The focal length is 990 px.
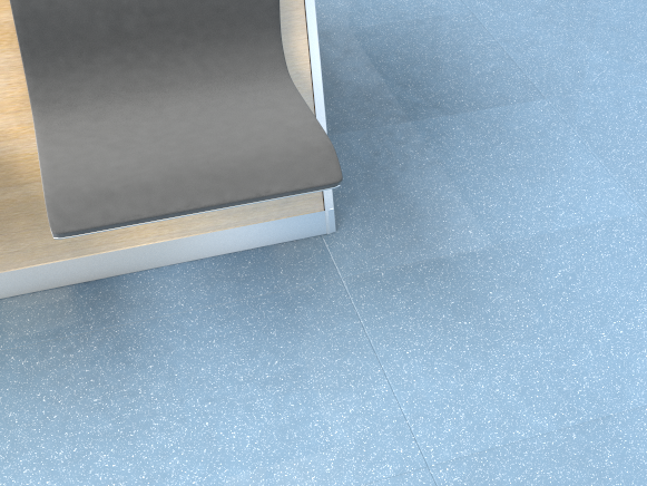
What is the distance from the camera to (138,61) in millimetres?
1898

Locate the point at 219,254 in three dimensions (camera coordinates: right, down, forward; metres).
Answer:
(-0.22, 0.02, 2.13)

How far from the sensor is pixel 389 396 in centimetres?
185

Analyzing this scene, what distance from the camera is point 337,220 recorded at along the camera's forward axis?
2216mm

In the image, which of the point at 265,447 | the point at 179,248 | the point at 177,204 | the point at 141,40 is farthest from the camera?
the point at 179,248

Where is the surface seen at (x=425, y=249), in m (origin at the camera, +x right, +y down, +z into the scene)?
(0.22, 0.01, 2.15)

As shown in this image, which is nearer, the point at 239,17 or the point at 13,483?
the point at 13,483

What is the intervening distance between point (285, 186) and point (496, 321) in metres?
0.57

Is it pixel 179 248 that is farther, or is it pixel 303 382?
pixel 179 248

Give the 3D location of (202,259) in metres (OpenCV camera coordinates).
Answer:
(-0.26, 0.03, 2.12)

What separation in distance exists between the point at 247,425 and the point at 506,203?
840 millimetres

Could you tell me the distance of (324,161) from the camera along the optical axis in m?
1.72

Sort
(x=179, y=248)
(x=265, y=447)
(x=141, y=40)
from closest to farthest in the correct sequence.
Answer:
(x=265, y=447) → (x=141, y=40) → (x=179, y=248)

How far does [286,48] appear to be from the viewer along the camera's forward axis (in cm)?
201

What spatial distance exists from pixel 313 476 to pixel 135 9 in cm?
91

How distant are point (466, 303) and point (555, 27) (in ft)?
3.97

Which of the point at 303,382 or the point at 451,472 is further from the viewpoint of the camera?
the point at 303,382

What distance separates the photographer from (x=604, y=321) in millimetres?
1990

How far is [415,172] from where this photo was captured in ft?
7.71

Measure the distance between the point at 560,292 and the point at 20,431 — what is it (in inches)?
42.7

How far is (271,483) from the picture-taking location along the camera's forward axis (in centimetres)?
171

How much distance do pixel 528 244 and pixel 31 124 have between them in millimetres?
1065

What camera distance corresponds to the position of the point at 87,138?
177cm
